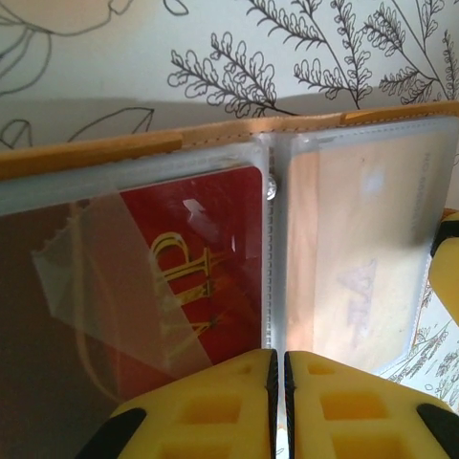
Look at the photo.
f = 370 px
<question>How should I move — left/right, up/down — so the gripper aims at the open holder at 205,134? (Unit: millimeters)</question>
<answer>15 mm to the left / 57 mm up</answer>
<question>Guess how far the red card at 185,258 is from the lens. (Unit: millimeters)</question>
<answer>68 mm</answer>
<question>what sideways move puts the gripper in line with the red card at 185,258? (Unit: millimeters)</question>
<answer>18 mm to the left</answer>
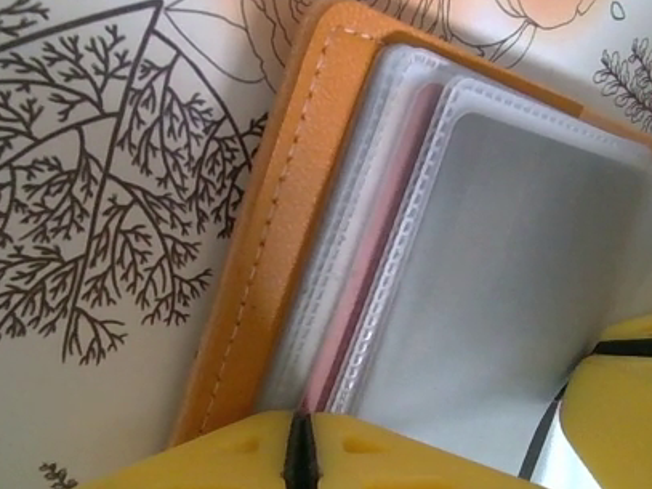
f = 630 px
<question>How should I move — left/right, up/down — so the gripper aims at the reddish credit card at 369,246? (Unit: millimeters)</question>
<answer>9 mm to the right / 28 mm up</answer>
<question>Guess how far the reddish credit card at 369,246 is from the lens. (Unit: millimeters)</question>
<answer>89 mm</answer>
